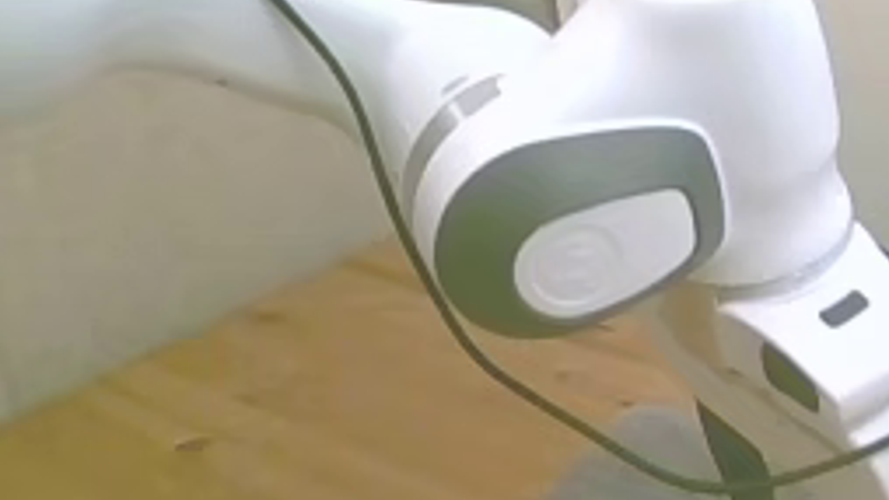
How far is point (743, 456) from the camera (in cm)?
69.0
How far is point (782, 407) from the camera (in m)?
0.60
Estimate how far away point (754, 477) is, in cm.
69.9
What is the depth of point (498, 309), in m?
0.50
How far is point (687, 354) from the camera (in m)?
0.66
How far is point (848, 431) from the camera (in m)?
0.54
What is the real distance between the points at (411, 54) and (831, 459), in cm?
24.5
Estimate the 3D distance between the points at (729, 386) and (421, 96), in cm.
20.8
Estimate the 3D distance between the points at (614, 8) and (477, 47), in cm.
7.5
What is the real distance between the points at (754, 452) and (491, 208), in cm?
27.9
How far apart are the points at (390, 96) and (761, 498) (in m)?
0.30
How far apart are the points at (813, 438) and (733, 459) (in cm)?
11.4
